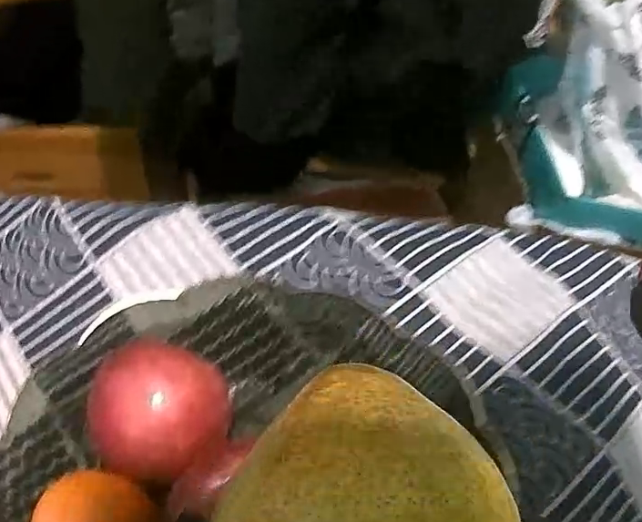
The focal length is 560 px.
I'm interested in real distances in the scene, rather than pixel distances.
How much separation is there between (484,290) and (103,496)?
244mm

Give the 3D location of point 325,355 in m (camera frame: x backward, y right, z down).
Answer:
(-0.310, 0.002, 0.053)

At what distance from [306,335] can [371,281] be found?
0.056 meters

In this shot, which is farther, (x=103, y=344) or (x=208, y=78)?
(x=208, y=78)

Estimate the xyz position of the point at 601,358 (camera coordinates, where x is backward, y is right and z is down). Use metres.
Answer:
(-0.306, 0.171, 0.054)

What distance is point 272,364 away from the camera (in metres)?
0.307

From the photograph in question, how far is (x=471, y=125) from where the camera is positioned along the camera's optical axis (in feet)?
2.079

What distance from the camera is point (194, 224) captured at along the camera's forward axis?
1.181 ft

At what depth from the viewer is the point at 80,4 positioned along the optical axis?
50.3cm

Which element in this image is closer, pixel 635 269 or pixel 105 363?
pixel 105 363

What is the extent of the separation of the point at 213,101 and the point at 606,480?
1.712 feet

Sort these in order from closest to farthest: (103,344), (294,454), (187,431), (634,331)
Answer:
1. (294,454)
2. (187,431)
3. (103,344)
4. (634,331)

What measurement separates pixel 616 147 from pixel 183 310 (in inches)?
18.06

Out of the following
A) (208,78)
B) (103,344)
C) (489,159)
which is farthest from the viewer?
(489,159)

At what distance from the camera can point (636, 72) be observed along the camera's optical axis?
18.10 inches

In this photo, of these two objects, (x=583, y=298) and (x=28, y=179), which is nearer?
(x=583, y=298)

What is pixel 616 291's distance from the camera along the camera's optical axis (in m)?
0.346

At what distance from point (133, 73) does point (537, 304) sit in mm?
451

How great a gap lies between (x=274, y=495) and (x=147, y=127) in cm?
70.5

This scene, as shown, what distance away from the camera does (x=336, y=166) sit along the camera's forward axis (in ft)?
2.750

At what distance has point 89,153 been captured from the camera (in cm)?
73.6

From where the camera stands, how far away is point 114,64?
53.5cm

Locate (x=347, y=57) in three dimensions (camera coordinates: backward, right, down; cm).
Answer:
(-53.8, 2.4, -20.6)
